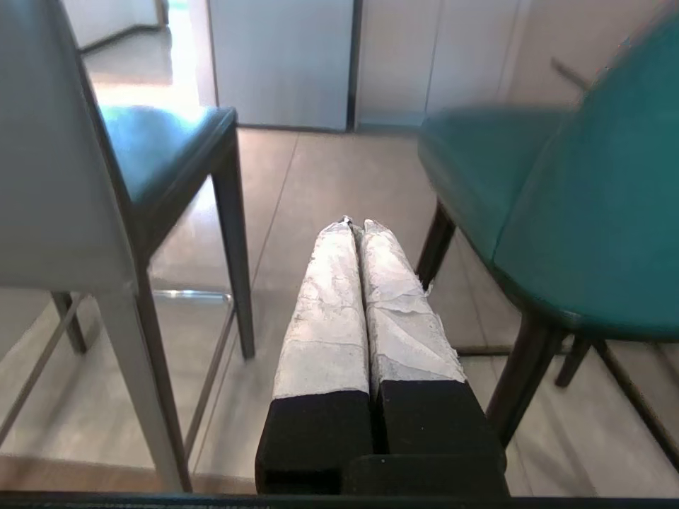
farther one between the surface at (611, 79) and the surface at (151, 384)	the surface at (151, 384)
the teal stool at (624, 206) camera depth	0.317 metres
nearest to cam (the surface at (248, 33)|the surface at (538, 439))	the surface at (538, 439)
